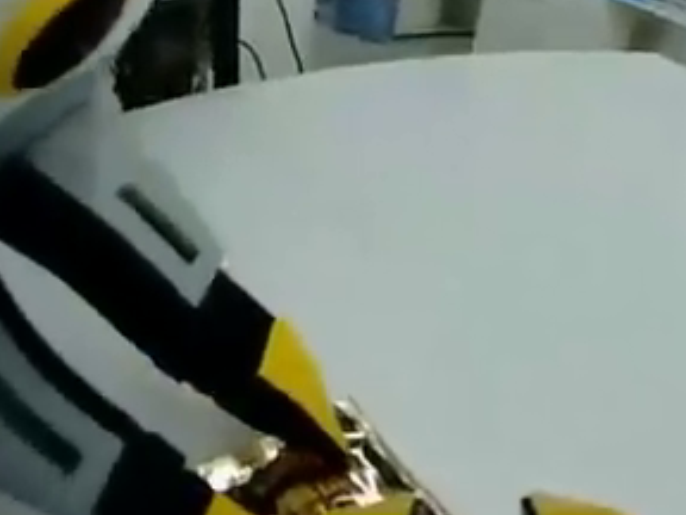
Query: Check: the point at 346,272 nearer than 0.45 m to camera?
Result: Yes.
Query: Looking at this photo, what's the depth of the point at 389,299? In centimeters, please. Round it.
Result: 22 cm.
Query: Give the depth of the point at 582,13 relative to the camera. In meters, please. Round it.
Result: 2.03 m.
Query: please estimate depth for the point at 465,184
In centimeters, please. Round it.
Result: 30 cm.
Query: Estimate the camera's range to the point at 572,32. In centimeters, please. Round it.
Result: 210 cm.
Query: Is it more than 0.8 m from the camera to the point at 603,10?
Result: Yes.
